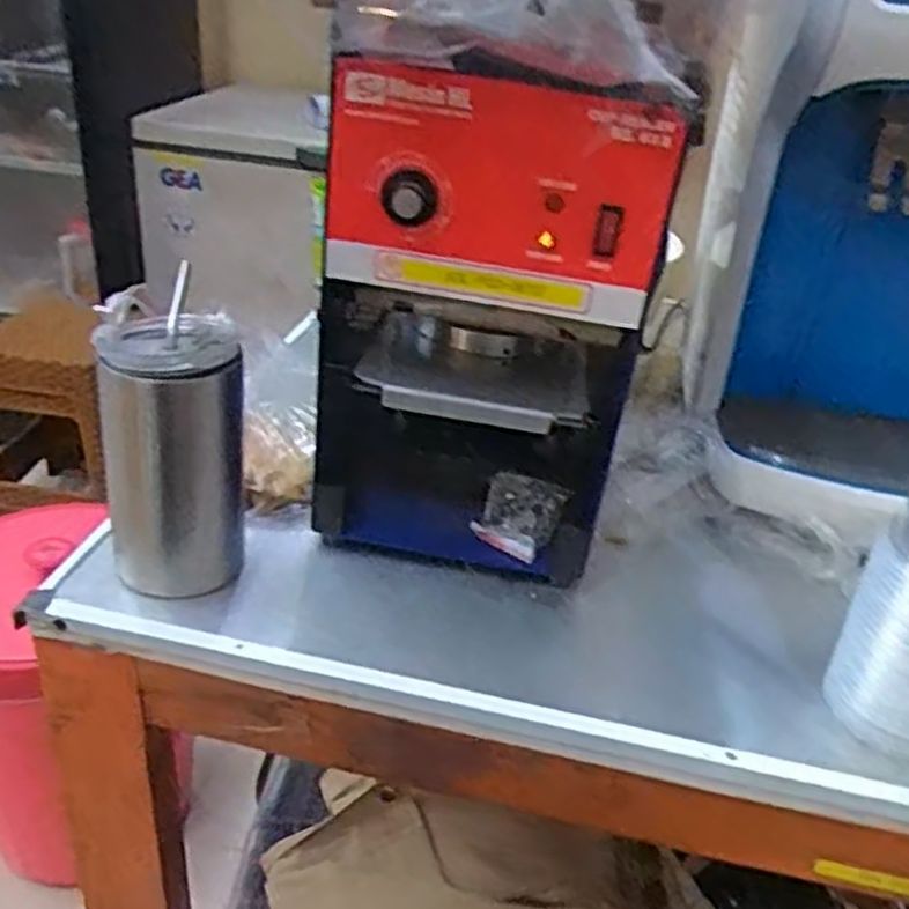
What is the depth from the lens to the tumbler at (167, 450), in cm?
58.0
